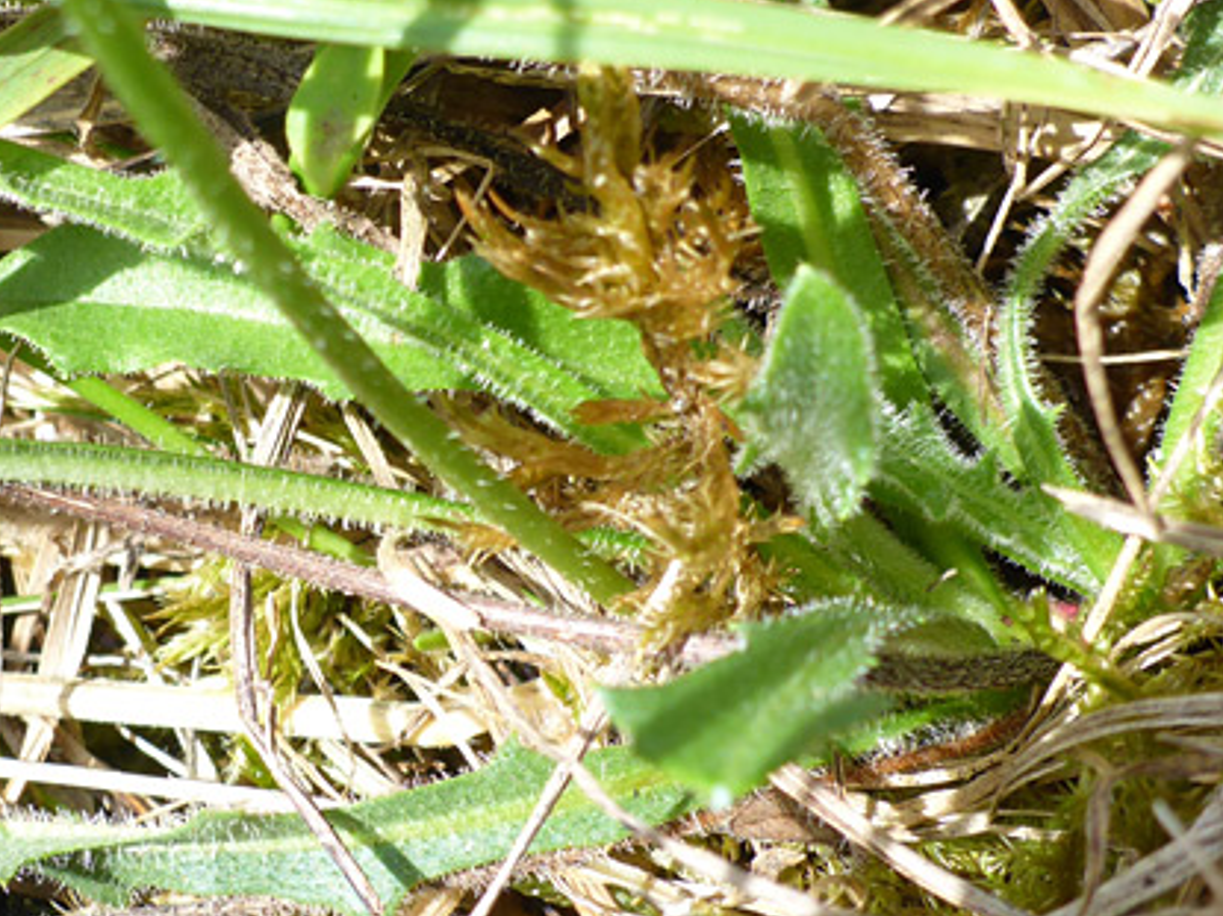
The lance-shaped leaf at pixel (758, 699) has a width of 0.8 cm.
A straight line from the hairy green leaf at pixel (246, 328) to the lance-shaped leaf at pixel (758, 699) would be 5.6 cm long.
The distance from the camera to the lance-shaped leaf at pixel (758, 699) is 13.1 cm.
